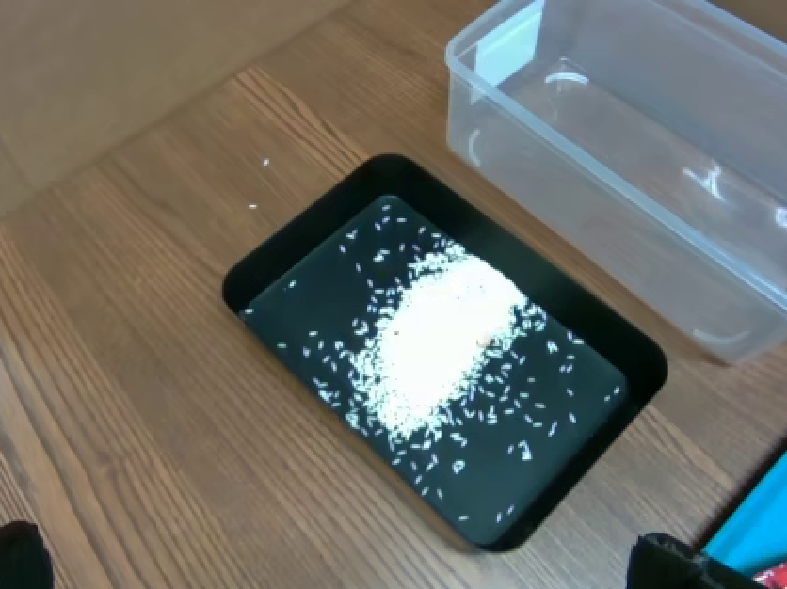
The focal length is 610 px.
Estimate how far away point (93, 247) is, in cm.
50.7
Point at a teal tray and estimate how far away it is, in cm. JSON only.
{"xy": [774, 529], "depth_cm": 38.5}
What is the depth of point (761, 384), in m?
0.429
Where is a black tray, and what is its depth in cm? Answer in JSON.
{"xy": [292, 281], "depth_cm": 48.1}
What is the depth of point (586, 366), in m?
0.439
